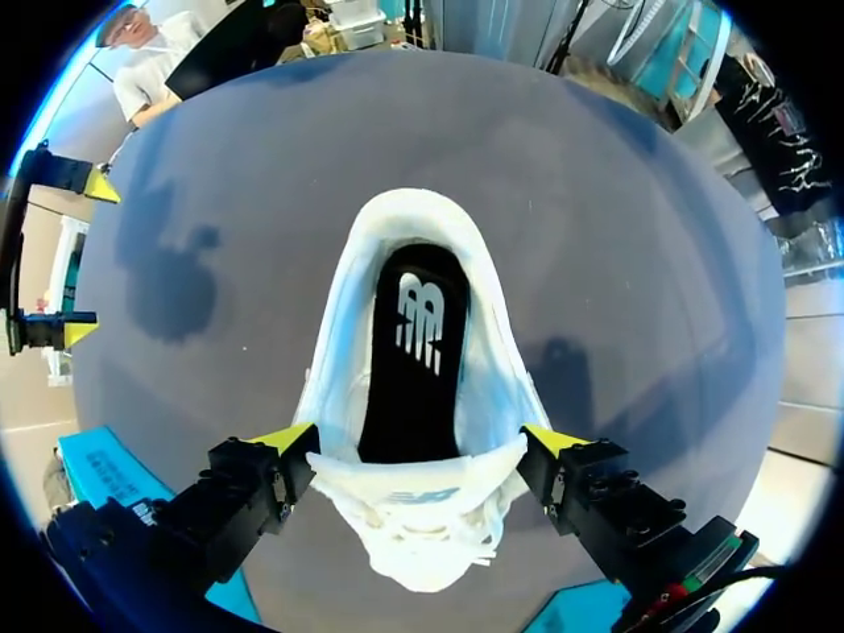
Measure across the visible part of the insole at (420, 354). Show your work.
Actual span ≈ 5.5 cm
Opposite edges: (372, 351), (460, 358)
Span in pixels = √((460 − 372)² + (358 − 351)²) = 88 px
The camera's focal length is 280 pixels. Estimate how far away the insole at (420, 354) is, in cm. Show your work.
Distance from the camera = focal length × actual span / span in pixels = 280 × 5.5 / 88 = 17.5 cm
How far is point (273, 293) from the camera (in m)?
0.22
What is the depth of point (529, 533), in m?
0.20
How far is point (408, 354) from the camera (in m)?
0.17
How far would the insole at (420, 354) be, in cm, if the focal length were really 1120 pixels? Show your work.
Distance from the camera = focal length × actual span / span in pixels = 1120 × 5.5 / 88 = 70.0 cm
